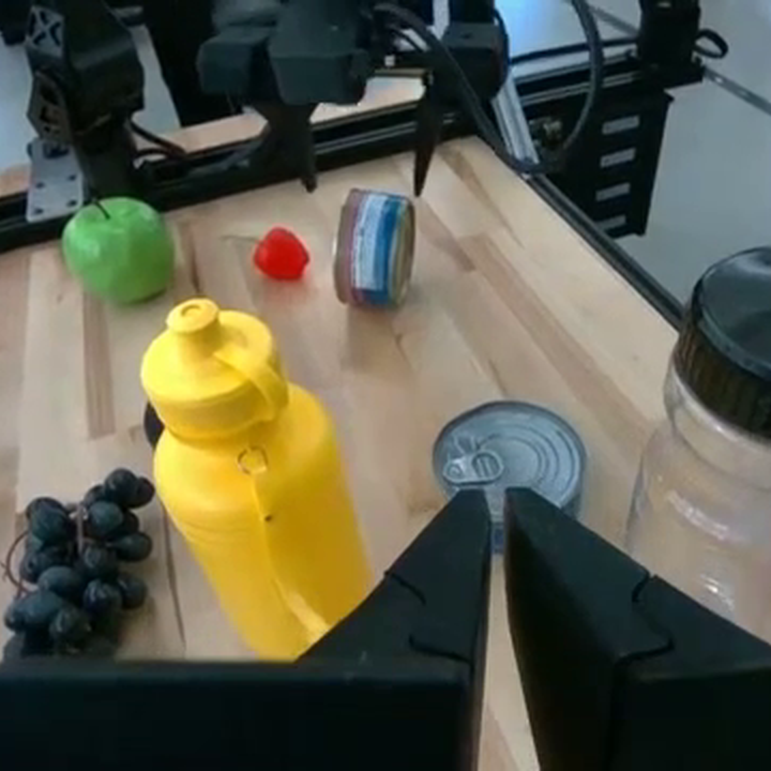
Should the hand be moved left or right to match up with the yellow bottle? left
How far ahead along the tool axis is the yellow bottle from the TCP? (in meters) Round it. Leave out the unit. 0.13
